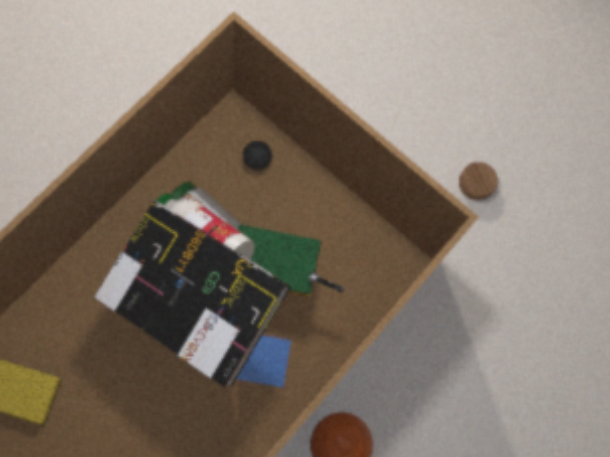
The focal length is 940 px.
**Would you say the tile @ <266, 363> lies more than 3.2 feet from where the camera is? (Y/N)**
Y

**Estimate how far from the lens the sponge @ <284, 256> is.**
3.9 feet

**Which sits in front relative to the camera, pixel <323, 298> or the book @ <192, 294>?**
the book @ <192, 294>

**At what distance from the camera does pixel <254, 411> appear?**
4.1 feet

